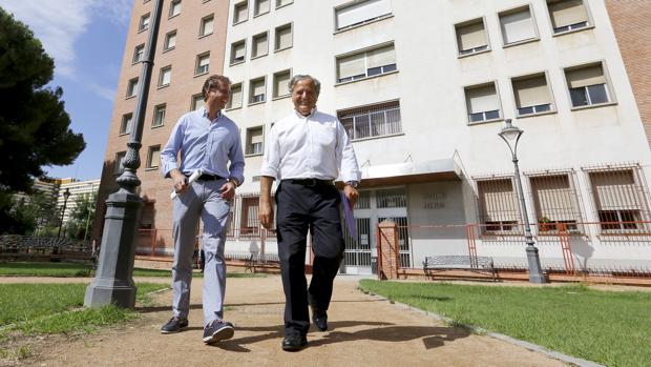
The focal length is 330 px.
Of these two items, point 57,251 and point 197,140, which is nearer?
point 197,140

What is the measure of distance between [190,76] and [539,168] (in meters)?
20.0

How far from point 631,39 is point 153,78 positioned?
82.3 ft

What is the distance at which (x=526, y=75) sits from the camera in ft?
41.8

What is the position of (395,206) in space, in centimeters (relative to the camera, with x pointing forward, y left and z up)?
(1375, -292, -97)

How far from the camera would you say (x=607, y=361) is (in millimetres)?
2014

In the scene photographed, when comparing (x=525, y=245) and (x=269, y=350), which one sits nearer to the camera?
(x=269, y=350)

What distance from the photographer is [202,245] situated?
2.71 meters

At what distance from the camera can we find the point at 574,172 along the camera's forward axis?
36.3ft

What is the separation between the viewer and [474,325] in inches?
119

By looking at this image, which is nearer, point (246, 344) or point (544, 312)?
point (246, 344)

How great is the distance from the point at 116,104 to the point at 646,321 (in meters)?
29.2

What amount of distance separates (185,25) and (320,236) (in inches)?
989

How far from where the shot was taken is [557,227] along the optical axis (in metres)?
10.8

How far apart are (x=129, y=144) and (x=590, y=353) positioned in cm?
484

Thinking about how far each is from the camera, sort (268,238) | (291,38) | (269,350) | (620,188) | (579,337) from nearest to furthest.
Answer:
(269,350), (579,337), (620,188), (268,238), (291,38)

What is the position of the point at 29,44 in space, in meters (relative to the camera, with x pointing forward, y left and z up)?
(15.87, 14.27, 6.69)

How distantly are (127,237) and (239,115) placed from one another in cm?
1625

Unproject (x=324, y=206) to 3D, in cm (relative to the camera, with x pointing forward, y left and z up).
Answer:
(258, 0, -18)

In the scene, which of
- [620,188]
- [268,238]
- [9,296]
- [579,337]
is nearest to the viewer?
[579,337]

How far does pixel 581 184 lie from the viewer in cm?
1097

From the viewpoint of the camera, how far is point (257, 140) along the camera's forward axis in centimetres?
1822

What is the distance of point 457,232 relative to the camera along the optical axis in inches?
479
